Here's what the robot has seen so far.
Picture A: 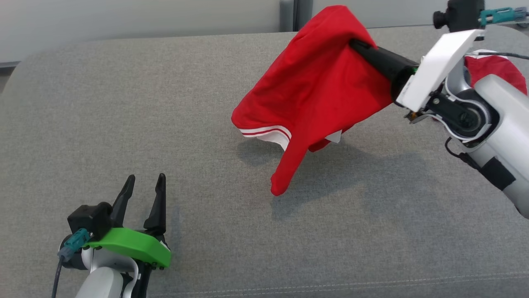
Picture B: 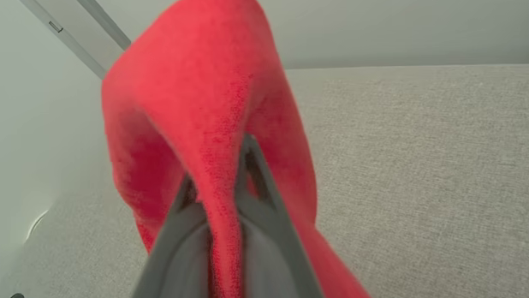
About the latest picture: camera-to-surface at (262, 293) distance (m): 0.072
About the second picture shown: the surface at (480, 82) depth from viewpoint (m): 0.355
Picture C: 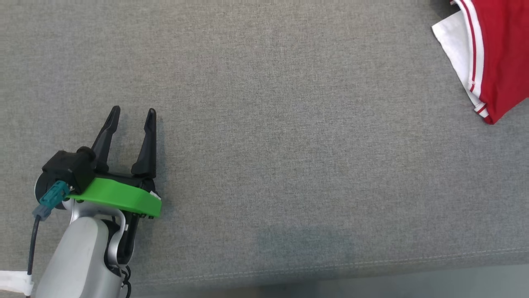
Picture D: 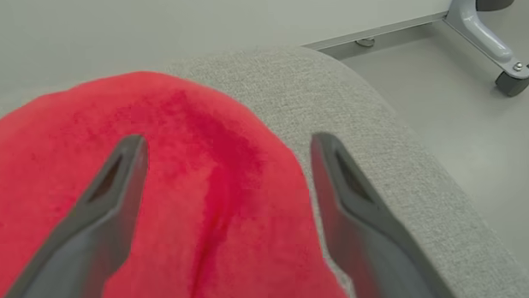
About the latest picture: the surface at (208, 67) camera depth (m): 0.274
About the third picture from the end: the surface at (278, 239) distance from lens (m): 0.078
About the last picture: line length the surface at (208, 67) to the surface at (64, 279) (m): 0.218
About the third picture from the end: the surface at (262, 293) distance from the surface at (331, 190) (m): 0.288
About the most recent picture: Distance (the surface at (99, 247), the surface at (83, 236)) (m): 0.004
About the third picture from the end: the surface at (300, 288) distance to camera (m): 0.070
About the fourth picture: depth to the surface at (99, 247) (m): 0.079
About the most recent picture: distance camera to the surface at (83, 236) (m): 0.078
